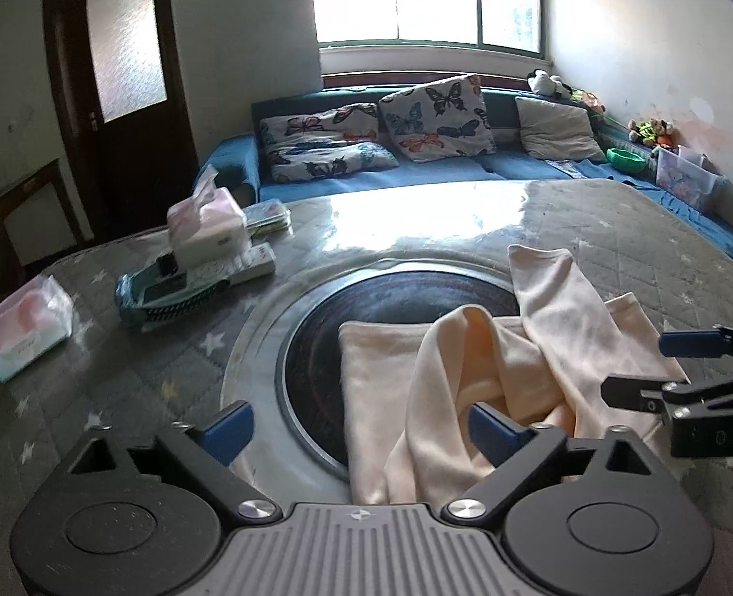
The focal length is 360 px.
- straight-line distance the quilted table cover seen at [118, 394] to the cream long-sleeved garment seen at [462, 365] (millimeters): 278
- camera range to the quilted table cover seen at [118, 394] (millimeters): 244
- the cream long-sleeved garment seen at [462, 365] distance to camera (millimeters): 233
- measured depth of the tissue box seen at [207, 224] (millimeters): 359
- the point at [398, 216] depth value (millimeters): 467
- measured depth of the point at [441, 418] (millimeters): 176
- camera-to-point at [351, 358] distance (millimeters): 264
